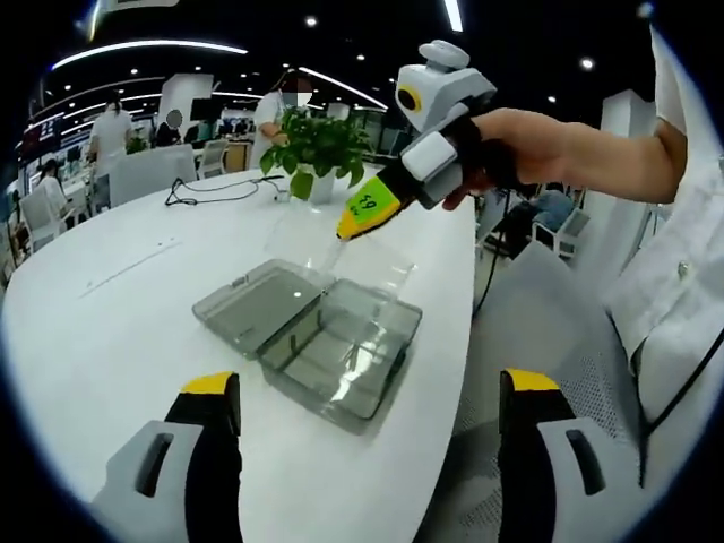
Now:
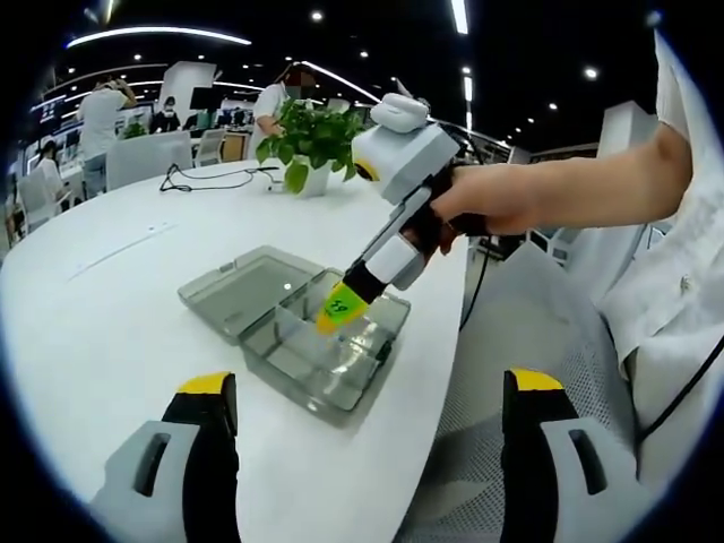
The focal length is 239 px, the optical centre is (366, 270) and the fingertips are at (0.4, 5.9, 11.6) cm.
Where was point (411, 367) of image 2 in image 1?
[425, 371]
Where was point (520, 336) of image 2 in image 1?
[530, 336]
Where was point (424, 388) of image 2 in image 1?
[439, 392]
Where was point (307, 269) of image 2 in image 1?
[318, 281]
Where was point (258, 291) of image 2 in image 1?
[271, 304]
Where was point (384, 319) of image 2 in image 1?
[397, 326]
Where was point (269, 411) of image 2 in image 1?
[288, 421]
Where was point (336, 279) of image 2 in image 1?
[348, 290]
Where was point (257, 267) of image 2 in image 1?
[268, 280]
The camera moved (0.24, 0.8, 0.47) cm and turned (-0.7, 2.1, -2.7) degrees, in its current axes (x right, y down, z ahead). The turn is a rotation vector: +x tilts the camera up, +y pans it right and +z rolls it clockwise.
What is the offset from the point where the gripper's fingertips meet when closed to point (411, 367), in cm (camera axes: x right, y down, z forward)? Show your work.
Same point in image 1: (425, 371)
Lens distortion: small
With the camera's turn undone = (425, 371) rotated by (0.7, -2.1, 2.7) degrees = (411, 369)
Parallax in y = 369 - 367 = 2 px, too small to triangulate
Depth by eye ≈ 25.3 cm
Right of the camera ≈ 5.0 cm
Down from the camera ≈ 11.0 cm
From the fingertips = (right, down, depth) - fingertips = (5.0, 11.0, 25.3) - (0.4, 5.9, 11.6) = (4.6, 5.1, 13.7) cm
Between the fingers? no
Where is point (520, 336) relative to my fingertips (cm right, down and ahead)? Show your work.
Same point in image 1: (530, 336)
Lens distortion: too large to triangulate
Depth by eye ≈ 23.7 cm
Right of the camera ≈ 18.6 cm
Down from the camera ≈ 8.0 cm
From the fingertips = (right, down, depth) - fingertips = (18.6, 8.0, 23.7) - (0.4, 5.9, 11.6) = (18.2, 2.1, 12.1) cm
Between the fingers? no
